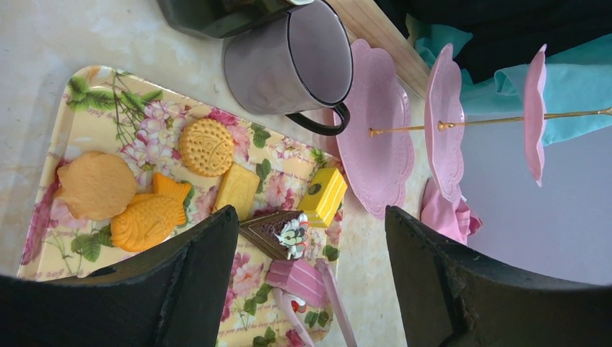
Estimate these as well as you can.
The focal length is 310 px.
Give the pink cake slice's location relative to the fingertip point as (x, y, z) in cm; axes follow the camera with x right, y up, z backward.
[-1.8, -7.9, -14.8]
